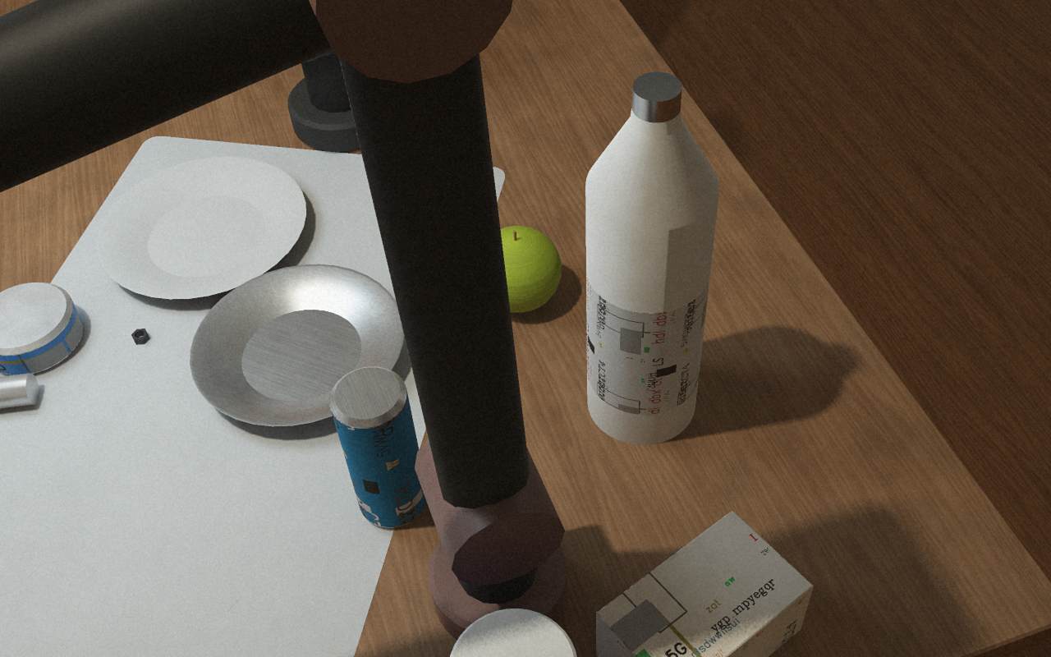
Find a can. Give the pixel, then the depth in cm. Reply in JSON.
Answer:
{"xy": [37, 328], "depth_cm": 93.9}

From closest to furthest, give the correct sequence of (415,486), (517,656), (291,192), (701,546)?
(517,656), (701,546), (415,486), (291,192)

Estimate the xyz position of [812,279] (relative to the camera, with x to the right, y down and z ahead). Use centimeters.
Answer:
(25.6, -4.4, 98.2)

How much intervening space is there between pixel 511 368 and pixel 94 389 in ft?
1.64

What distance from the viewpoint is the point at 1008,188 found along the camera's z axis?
7.152ft

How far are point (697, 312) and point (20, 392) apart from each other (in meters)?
0.56

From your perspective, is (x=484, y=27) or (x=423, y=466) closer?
(x=484, y=27)

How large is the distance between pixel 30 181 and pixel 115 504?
43.5 cm

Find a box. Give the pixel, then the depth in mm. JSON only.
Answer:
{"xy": [709, 600], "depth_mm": 711}

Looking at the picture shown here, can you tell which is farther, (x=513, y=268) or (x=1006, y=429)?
(x=1006, y=429)

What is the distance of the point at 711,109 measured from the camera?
2.39m

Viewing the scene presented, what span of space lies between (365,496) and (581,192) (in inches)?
16.16

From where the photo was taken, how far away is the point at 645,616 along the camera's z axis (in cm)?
70.6

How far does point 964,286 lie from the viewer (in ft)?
6.60

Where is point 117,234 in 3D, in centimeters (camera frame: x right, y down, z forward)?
(-38.7, -8.9, 104.4)

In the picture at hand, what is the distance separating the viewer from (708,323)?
953 mm

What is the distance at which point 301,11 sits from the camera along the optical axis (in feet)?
1.28

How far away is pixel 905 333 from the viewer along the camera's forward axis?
194.3cm

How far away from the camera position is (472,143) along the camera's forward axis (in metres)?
0.46
